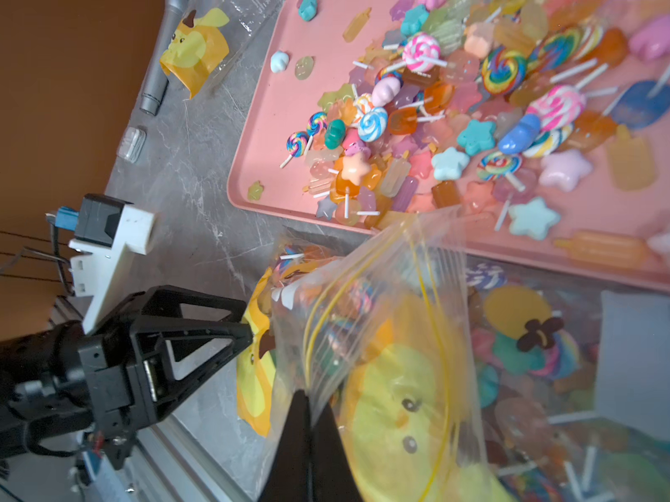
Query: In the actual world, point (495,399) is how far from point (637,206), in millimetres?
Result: 123
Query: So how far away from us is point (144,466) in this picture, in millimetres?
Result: 313
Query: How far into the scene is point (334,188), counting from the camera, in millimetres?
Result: 254
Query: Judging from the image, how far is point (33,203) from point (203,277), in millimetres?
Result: 446
